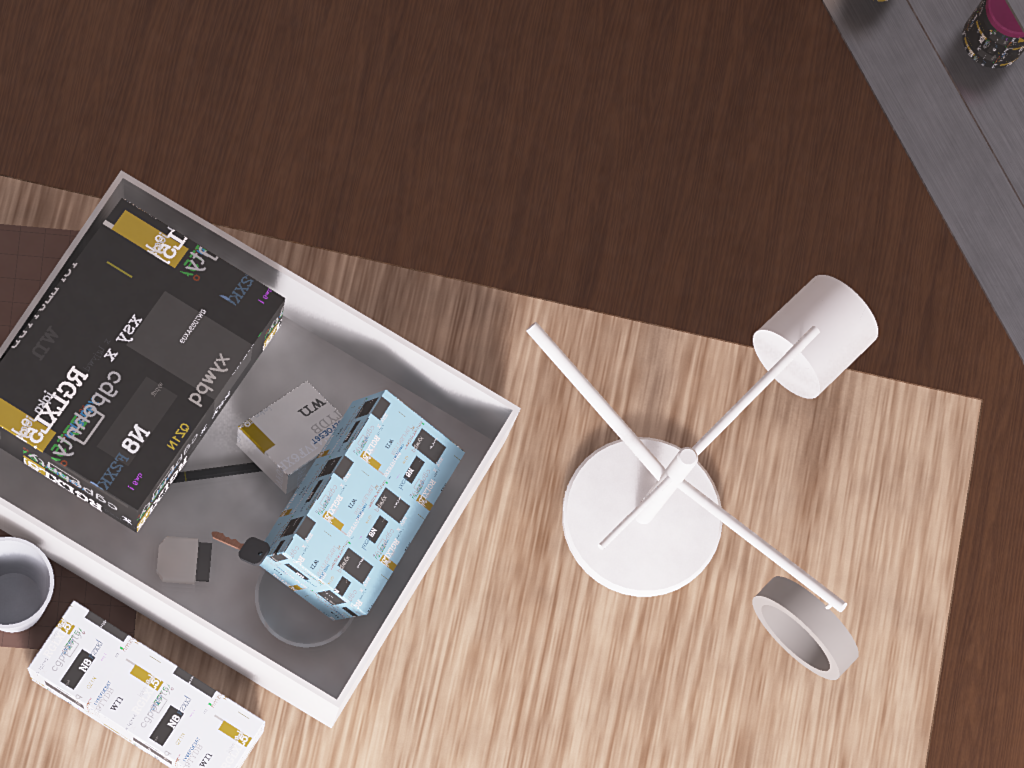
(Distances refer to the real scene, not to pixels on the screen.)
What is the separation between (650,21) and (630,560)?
132.3 cm

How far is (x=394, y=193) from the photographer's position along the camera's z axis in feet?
11.066

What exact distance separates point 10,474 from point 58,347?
0.172 m

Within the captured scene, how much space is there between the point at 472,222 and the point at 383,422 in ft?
3.852

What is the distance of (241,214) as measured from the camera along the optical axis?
10.961ft

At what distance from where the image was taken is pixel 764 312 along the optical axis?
339.0cm

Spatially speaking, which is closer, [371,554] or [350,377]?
[371,554]

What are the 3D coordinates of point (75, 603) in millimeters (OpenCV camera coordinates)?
(-367, 185, 2202)

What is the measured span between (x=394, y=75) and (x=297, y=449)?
123.7cm

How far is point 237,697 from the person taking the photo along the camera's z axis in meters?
2.264

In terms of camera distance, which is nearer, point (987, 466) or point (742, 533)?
point (742, 533)

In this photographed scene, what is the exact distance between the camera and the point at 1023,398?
11.157 ft

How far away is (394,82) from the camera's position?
134.38 inches

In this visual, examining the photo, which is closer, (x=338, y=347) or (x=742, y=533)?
(x=742, y=533)

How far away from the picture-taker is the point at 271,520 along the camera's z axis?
2304 mm

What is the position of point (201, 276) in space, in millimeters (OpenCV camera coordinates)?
(-262, -91, 2209)

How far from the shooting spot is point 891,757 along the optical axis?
2318mm
